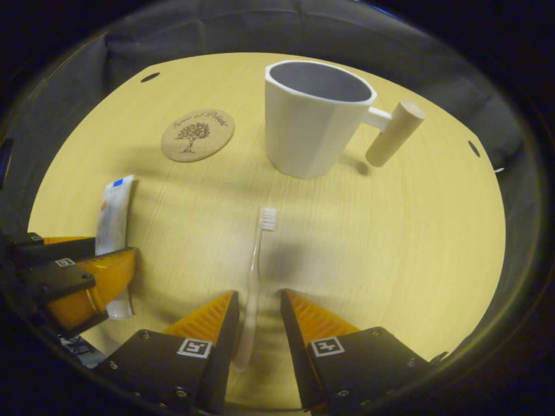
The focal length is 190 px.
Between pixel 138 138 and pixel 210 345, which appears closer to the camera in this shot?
pixel 210 345

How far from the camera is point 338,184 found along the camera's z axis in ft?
0.601

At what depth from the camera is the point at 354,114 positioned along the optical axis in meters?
0.095

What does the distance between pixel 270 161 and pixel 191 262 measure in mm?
135

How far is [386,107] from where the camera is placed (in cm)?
24.9

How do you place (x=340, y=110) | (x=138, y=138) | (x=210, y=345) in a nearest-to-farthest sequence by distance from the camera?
(x=210, y=345), (x=340, y=110), (x=138, y=138)

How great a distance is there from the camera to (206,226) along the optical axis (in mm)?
158

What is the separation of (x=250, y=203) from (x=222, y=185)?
0.117 ft

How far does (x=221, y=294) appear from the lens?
13.8 centimetres

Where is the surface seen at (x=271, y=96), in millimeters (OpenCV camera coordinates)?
(-2, -82, 100)

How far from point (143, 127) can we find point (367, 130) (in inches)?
12.76

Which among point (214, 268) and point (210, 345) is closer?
point (210, 345)

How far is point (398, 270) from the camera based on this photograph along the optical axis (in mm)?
155

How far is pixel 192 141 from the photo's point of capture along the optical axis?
0.612ft

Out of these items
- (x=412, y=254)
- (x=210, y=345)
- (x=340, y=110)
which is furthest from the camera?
(x=412, y=254)

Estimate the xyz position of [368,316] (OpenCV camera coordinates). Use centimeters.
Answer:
(9.3, 11.9, 13.8)

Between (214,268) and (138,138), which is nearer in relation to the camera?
(214,268)

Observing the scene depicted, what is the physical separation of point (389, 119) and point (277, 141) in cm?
9.4

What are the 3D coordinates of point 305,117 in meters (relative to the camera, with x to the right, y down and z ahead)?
(0.018, -0.063, 0.100)

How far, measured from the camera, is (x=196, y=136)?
0.190m

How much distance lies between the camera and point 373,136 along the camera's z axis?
0.214m

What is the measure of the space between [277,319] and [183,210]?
0.471ft

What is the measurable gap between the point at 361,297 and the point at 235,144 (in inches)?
8.71
